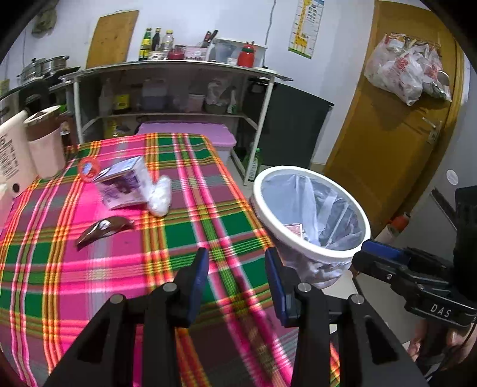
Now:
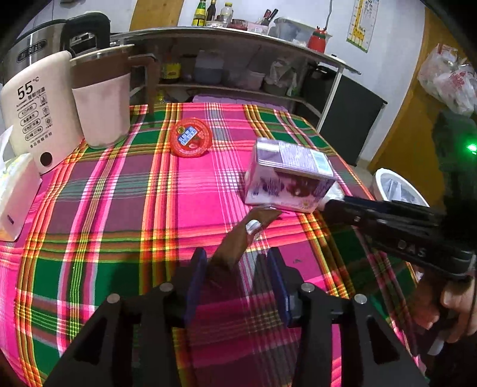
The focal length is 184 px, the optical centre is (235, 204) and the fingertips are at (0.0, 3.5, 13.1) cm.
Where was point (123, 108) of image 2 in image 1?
[58, 152]
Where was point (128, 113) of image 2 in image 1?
[62, 154]
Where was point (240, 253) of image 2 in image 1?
[87, 239]
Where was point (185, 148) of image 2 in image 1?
[87, 176]
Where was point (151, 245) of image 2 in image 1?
[59, 233]
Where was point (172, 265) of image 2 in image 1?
[64, 242]
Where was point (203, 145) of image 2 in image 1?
[96, 173]
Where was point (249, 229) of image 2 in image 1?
[103, 226]
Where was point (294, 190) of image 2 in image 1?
[122, 190]
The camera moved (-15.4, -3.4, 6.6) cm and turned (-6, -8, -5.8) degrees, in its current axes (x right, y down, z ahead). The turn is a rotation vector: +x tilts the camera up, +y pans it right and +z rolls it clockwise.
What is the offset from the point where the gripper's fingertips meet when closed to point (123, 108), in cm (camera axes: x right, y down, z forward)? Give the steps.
Match in image 1: (58, 152)
Lens distortion: too large to triangulate
Estimated depth: about 18.4 cm
Right of the camera: about -14.7 cm
Down from the camera: about -12.6 cm
Offset = (right, down, depth) - fingertips = (-14.7, -12.6, 18.4) - (0.0, 3.5, 13.1) = (-14.7, -16.1, 5.3) cm
Would closing now pinch that exact spot? no
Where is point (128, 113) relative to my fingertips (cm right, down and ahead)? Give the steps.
Match in image 1: (62, 154)
Lens distortion: too large to triangulate
Estimated depth: about 20.0 cm
Right of the camera: about -15.0 cm
Down from the camera: about -12.7 cm
Offset = (right, down, depth) - fingertips = (-15.0, -12.7, 20.0) - (0.0, 3.5, 13.1) = (-15.0, -16.2, 6.9) cm
Would closing now pinch that exact spot? no
